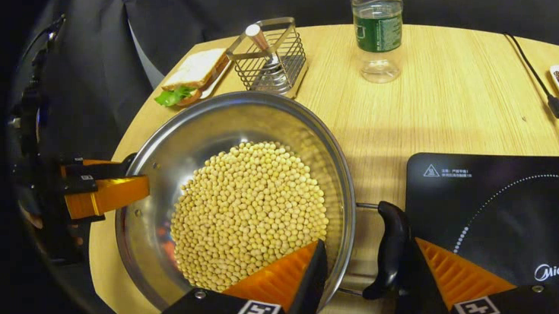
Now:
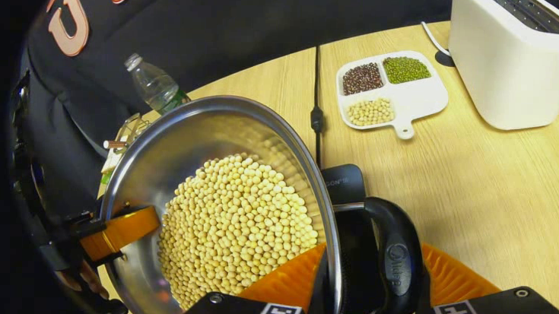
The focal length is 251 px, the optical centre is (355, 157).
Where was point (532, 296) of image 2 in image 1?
on the gripper
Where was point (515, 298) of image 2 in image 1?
on the gripper
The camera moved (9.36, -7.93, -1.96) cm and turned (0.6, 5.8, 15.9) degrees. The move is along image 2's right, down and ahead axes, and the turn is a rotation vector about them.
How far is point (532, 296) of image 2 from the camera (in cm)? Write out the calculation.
Match in image 1: it moves with the camera, so can't triangulate
Estimated depth ≈ 6.1 cm
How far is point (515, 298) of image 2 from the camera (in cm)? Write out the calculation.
Match in image 1: it moves with the camera, so can't triangulate
Estimated depth ≈ 6.3 cm
